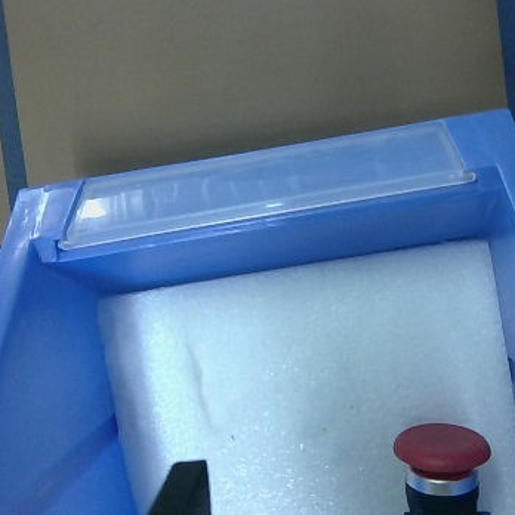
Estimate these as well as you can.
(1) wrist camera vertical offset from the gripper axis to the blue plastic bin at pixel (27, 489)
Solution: Down 39 millimetres
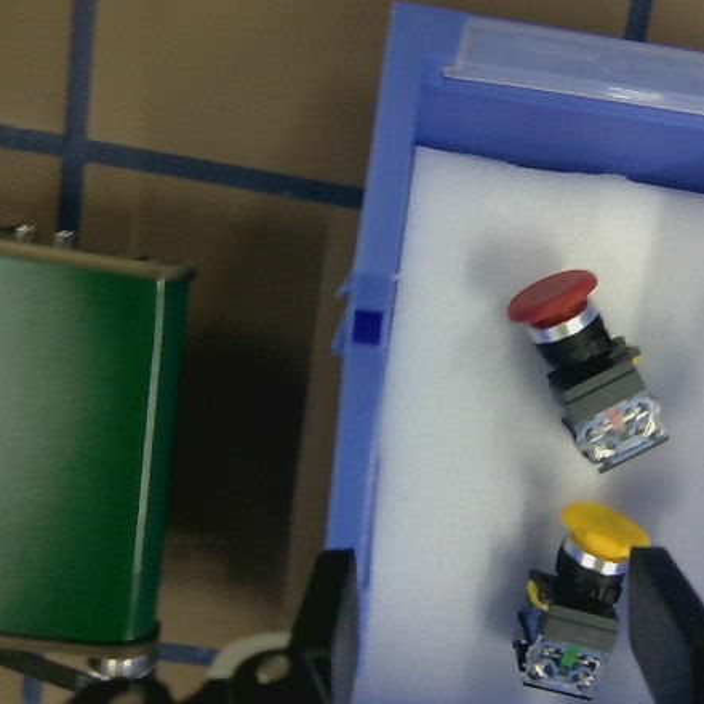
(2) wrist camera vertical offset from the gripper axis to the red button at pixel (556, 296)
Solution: Up 52 millimetres
